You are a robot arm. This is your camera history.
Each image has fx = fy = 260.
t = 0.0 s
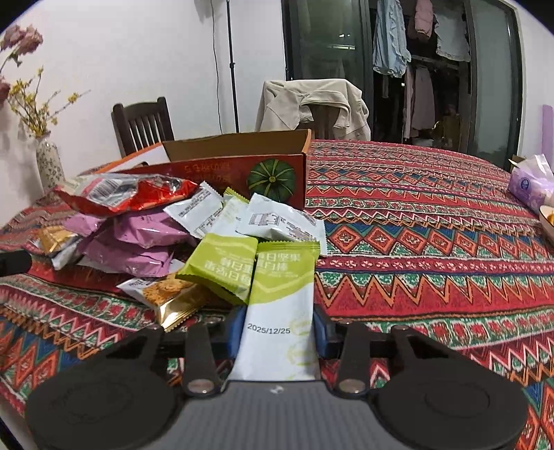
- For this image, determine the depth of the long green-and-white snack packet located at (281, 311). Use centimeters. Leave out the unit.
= 12.8
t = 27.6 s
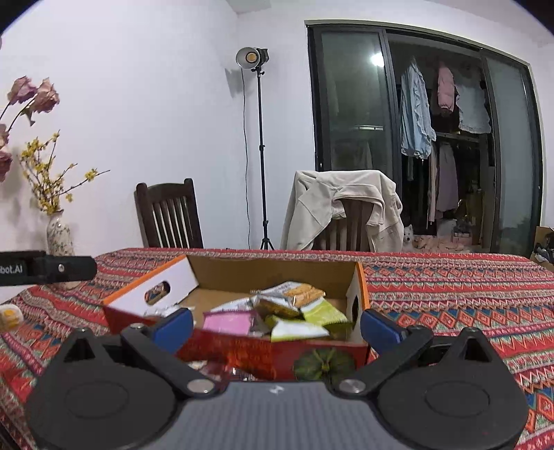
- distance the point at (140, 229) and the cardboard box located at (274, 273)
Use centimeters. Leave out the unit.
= 72.6
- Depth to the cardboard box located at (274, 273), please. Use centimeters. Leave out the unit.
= 44.6
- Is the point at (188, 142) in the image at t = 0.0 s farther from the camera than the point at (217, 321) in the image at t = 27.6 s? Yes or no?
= yes
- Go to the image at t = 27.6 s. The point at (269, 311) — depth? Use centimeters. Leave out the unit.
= 34.0
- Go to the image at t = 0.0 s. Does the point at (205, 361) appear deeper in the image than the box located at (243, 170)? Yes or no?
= no
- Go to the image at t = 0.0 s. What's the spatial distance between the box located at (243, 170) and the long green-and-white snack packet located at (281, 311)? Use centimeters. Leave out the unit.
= 20.5
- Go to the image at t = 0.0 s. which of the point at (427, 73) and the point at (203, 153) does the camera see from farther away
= point at (427, 73)
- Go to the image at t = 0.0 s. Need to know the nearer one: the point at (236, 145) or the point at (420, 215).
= point at (420, 215)
